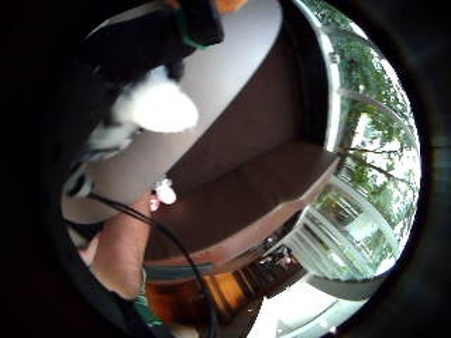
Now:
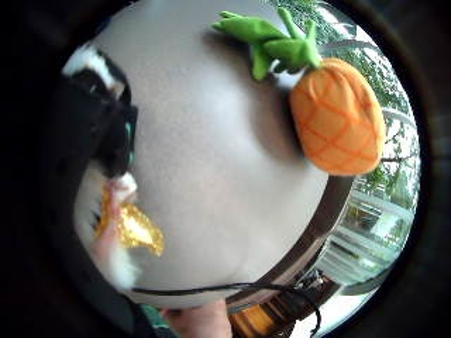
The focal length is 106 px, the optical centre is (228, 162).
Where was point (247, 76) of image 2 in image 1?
out of view
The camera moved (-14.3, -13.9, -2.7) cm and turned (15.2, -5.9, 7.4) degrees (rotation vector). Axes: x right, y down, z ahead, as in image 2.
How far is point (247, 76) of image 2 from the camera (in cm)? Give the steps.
Match in image 1: out of view, so can't triangulate
Estimated depth ~ 6.9 cm
